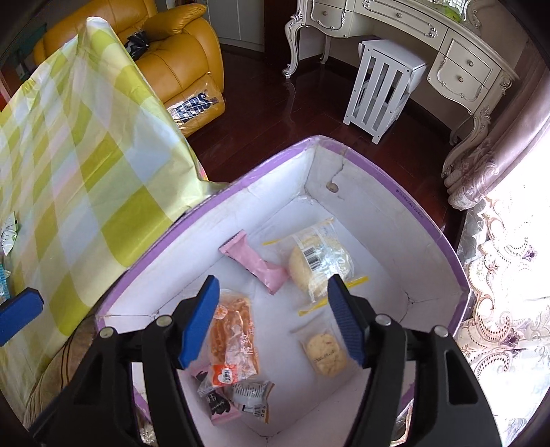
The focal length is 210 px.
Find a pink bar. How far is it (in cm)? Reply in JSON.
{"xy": [256, 263], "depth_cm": 24.5}
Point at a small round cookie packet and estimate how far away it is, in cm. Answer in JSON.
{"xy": [325, 349], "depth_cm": 21.6}
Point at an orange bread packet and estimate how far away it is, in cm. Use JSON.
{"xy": [232, 339], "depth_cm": 19.1}
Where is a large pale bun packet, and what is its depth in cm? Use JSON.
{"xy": [318, 263], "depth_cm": 22.4}
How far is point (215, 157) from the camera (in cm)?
90.4
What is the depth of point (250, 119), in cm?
101.1
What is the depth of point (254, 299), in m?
0.251
